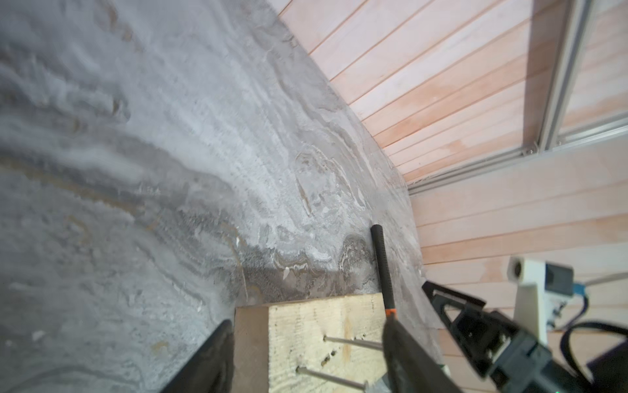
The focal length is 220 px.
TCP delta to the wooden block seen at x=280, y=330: 1.9 cm to the left, then 5.1 cm down, then 3.2 cm forward
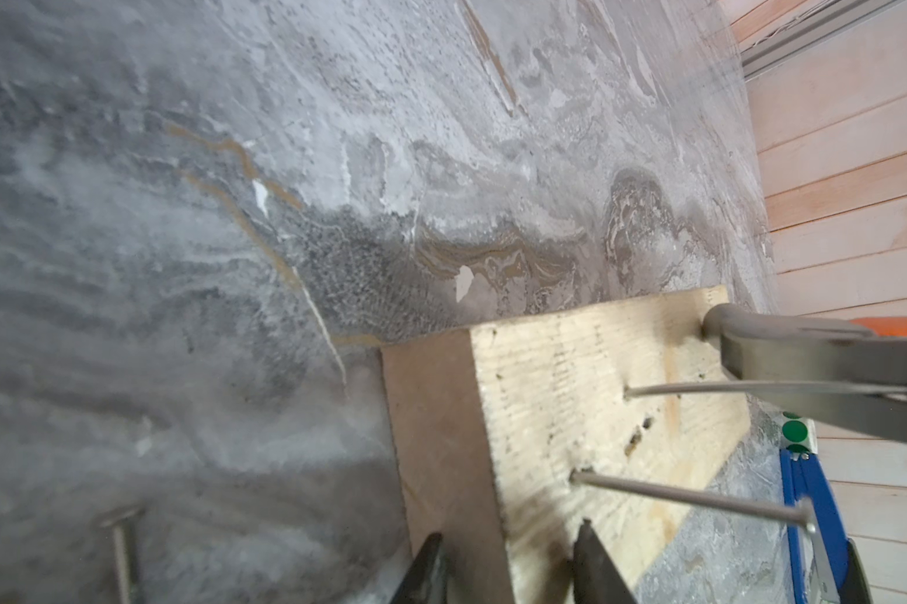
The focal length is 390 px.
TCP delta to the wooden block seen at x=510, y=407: 0.0 cm to the left, then 3.4 cm up, then 0.6 cm forward
